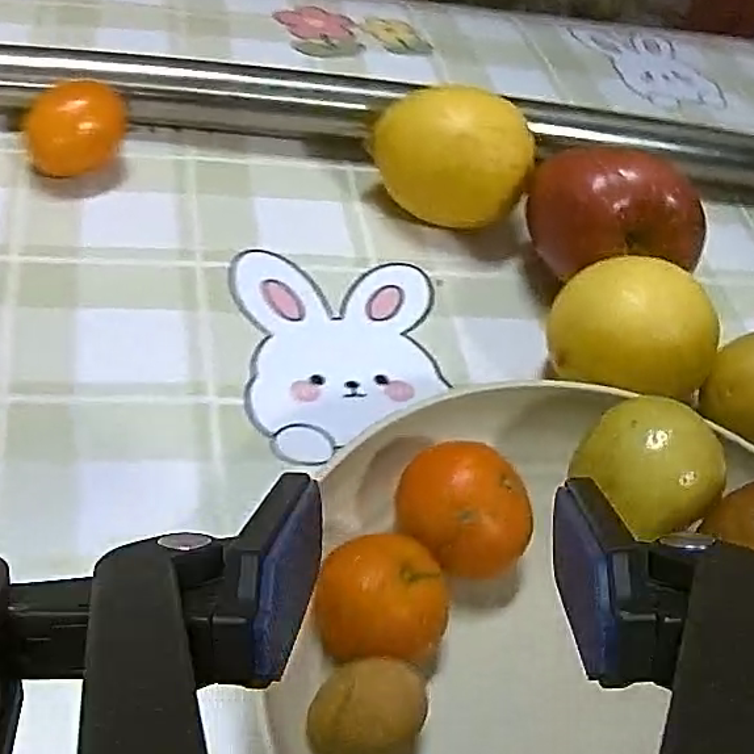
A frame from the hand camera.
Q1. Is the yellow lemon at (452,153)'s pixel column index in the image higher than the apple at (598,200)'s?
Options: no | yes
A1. no

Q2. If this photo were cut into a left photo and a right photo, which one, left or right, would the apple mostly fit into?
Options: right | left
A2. right

